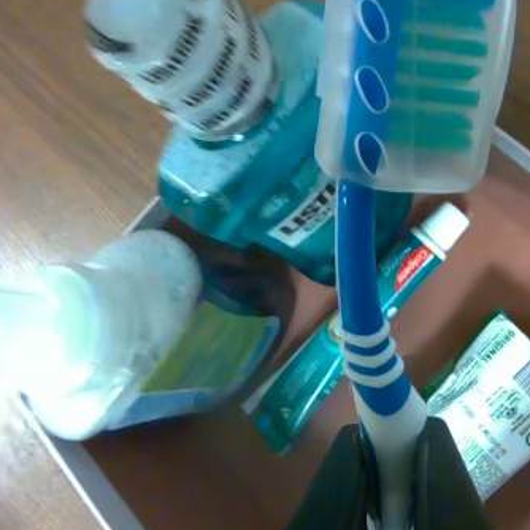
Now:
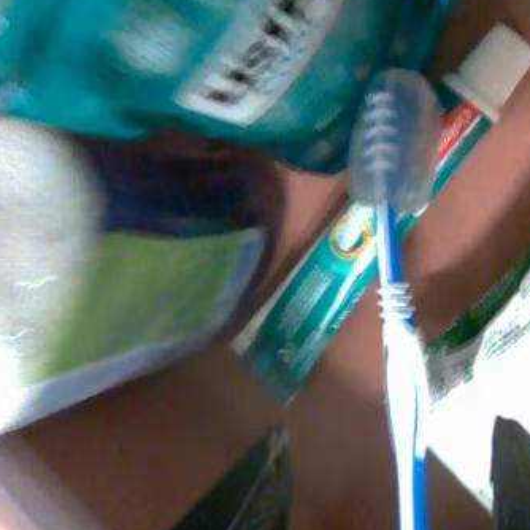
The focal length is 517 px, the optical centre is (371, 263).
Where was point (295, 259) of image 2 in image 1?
[299, 343]
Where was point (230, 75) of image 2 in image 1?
[294, 219]
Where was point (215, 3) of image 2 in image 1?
[302, 188]
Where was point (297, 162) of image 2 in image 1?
[313, 275]
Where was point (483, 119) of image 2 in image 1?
[435, 257]
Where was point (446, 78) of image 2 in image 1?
[412, 229]
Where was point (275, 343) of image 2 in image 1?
[278, 404]
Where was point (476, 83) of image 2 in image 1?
[432, 234]
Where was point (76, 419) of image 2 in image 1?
[127, 445]
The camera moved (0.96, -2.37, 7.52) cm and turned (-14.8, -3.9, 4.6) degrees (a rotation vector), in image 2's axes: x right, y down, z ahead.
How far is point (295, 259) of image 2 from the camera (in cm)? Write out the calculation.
Match in image 1: (299, 343)
Lens distortion: small
Corrected for the turn = (299, 343) rotated by (14.8, 3.9, -4.6) degrees = (336, 213)
Shift in y = 213 − 259 = -46 px
Pixels from centre = 213 − 263 = -50 px
Depth = (focal length × move down − pixels from centre × move ahead) / shift = (517 × (-2.37) − (-50) × 7.52) / (-46) = (-1225.29 − (-376)) / (-46) = -849.29 / (-46) = 18.5 cm
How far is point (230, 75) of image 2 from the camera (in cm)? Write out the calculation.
Match in image 1: (294, 219)
Lens distortion: small
Corrected for the turn = (294, 219) rotated by (14.8, 3.9, -4.6) degrees = (318, 85)
Shift in x = 318 − 230 = 88 px
Pixels from centre = 318 − 371 = -53 px
Depth = (focal length × move right − pixels from centre × move ahead) / shift = (517 × 0.96 − (-53) × 7.52) / 88 = (496.32 − (-398.56)) / 88 = 894.88 / 88 = 10.2 cm
